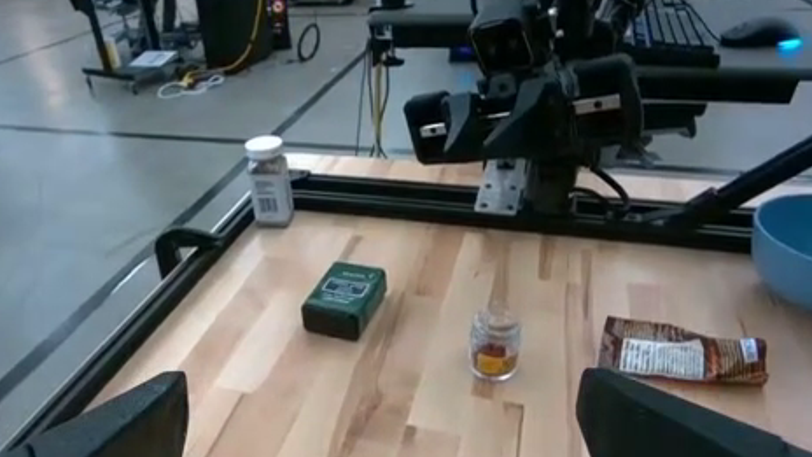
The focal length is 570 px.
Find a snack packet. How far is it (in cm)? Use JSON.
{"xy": [683, 352], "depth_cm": 47.1}
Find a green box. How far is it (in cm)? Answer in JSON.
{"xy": [342, 302], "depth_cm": 53.9}
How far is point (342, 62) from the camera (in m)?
4.550
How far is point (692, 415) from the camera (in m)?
0.083
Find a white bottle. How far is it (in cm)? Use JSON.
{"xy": [270, 181], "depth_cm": 69.4}
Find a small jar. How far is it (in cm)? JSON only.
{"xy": [497, 344], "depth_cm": 46.1}
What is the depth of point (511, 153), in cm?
41.8
